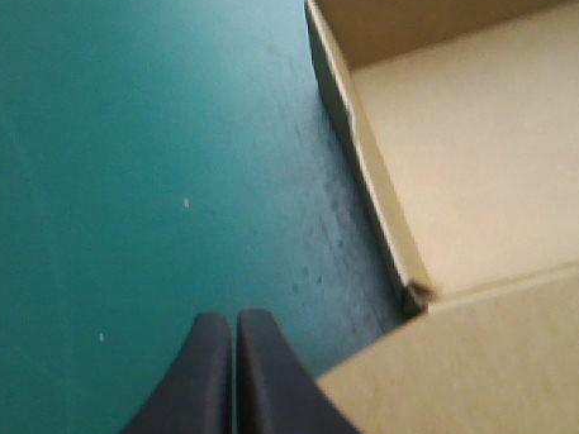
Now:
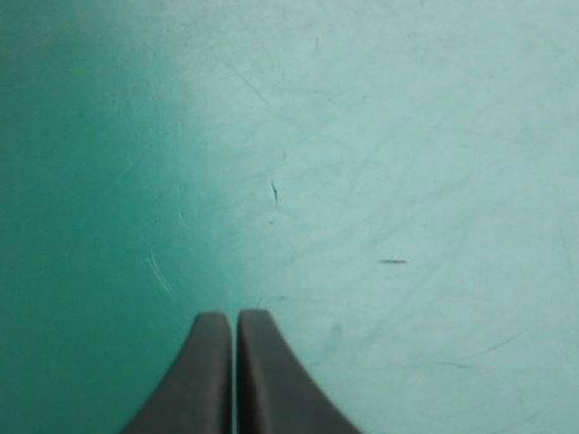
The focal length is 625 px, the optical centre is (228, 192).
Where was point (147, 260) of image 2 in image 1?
out of view
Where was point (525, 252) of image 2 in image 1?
out of view
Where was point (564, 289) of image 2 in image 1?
out of view
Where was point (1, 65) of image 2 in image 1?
hidden
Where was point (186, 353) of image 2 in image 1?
on the gripper
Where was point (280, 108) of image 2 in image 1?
out of view
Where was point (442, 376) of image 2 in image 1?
out of view
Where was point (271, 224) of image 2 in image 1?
out of view
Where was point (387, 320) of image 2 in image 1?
out of view
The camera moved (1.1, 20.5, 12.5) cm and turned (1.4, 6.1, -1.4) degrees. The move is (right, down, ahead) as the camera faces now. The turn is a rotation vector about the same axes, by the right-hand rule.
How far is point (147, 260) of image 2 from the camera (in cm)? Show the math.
Same point in image 1: out of view, so can't triangulate
Depth ≈ 24.1 cm
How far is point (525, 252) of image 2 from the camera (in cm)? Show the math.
Same point in image 1: out of view, so can't triangulate
Depth ≈ 22.8 cm
